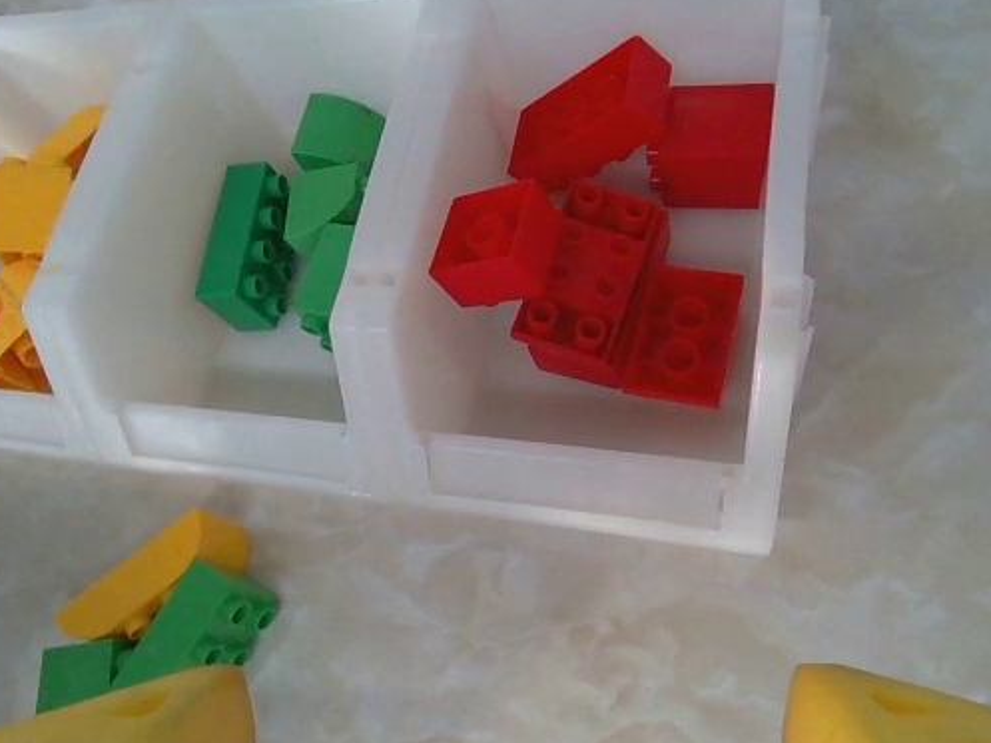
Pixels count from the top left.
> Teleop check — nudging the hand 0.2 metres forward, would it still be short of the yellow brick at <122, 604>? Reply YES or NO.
NO
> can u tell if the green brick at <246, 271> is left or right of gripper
I'm going with left.
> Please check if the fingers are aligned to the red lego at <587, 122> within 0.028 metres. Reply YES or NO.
NO
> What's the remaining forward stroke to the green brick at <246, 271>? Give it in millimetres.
Still 234 millimetres.
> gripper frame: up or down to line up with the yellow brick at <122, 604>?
The gripper should go down.
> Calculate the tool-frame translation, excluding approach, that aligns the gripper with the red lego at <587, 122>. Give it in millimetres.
Move the gripper 26 millimetres to the right and 43 millimetres up.
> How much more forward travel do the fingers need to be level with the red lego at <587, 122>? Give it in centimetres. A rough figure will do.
22 centimetres or so.
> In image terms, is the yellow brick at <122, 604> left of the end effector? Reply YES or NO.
YES
